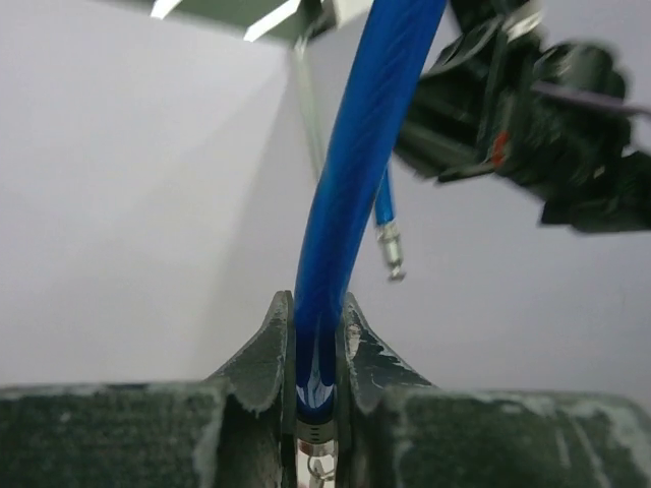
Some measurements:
I want to know how far point x=240, y=301 is from the camera. [millimeters] Answer: ~927 millimetres
If I'm looking through this camera, how far away is point x=373, y=138 in millimeters? Answer: ~77 millimetres
Point x=335, y=202 further away than point x=273, y=100? Yes or no? Answer: no
How far apart, point to point, are point x=250, y=373 and point x=576, y=75 in millimeters? Answer: ~347 millimetres
Work out how far point x=477, y=31 is from the camera's viewpoint. [millimeters] Answer: ~295 millimetres
Determine whether point x=576, y=75 or point x=250, y=373 is closer to the camera. Answer: point x=250, y=373
How far is point x=335, y=202 from point x=273, y=100 in millimeters? Answer: ~1052 millimetres
